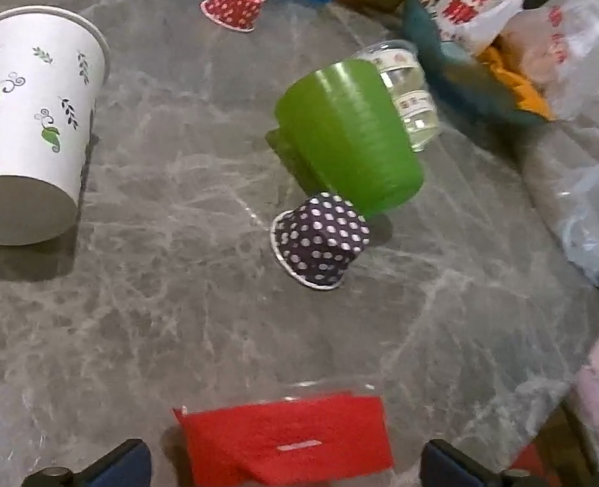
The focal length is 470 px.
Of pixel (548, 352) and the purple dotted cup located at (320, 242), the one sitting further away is pixel (548, 352).
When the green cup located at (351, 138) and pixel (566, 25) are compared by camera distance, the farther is pixel (566, 25).
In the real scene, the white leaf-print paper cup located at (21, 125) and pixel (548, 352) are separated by 414mm, point to point.
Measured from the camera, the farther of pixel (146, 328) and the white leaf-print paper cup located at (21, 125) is pixel (146, 328).
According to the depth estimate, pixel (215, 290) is 212mm from the camera.
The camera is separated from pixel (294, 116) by 272mm.
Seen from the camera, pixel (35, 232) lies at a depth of 162mm.
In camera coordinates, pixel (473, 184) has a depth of 451mm.
